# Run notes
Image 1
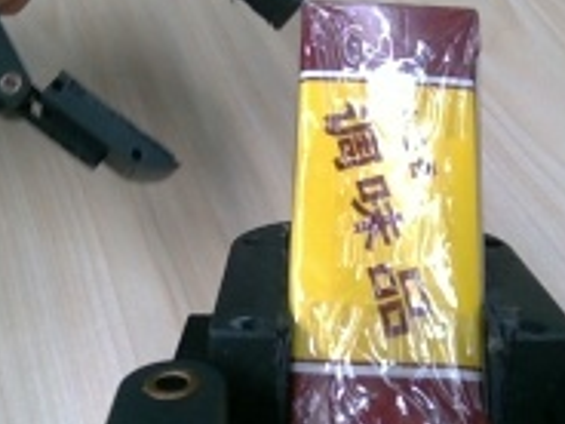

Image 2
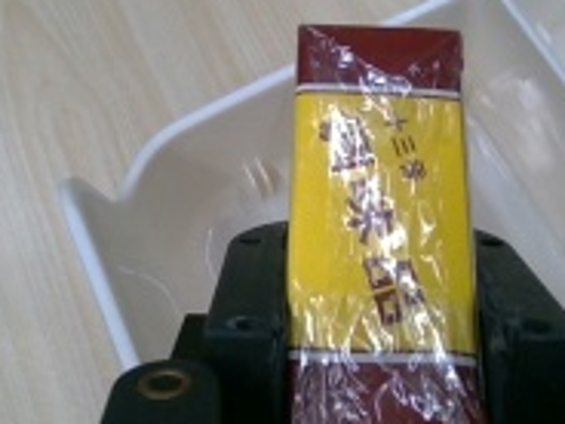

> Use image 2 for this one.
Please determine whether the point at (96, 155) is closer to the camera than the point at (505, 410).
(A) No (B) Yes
A
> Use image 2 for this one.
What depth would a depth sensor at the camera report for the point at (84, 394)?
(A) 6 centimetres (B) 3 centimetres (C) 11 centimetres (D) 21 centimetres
D
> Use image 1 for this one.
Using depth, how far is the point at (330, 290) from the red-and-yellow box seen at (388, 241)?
1 centimetre
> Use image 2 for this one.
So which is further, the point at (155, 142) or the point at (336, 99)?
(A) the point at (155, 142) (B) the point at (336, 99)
A
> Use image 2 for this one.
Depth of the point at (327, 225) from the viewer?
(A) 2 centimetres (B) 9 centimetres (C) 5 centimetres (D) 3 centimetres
B
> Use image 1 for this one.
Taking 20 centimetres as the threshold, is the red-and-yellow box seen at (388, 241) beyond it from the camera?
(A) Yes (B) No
B
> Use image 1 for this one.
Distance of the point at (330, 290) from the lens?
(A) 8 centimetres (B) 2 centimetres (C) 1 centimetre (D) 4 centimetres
A
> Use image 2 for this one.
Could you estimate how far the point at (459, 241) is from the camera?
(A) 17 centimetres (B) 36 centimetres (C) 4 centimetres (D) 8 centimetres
D
